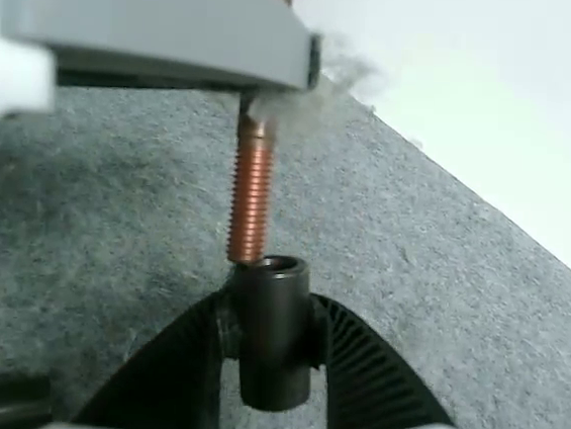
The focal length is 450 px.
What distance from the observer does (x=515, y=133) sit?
40.0 cm

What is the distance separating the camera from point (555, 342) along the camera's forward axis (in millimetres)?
319

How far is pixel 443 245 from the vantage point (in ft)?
1.152

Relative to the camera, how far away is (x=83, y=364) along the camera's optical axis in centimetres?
18.7

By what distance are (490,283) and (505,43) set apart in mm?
207

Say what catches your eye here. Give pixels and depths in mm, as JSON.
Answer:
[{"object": "black sleeve", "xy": [271, 318], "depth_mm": 106}]

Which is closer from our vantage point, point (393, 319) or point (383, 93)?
point (393, 319)

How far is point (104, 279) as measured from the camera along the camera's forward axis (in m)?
0.217

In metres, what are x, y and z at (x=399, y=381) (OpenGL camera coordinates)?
(0.023, -0.033, -0.090)

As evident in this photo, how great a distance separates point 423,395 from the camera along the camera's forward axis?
0.086m

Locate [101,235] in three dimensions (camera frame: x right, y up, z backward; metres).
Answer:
(-0.093, -0.010, -0.234)

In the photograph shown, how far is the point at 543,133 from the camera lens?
15.24 inches

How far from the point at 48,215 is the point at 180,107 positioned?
0.474ft

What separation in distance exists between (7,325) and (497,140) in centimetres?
39.5

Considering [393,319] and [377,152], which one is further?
[377,152]

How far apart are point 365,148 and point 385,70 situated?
0.100m

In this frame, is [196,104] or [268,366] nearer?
[268,366]

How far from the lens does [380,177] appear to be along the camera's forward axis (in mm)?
389
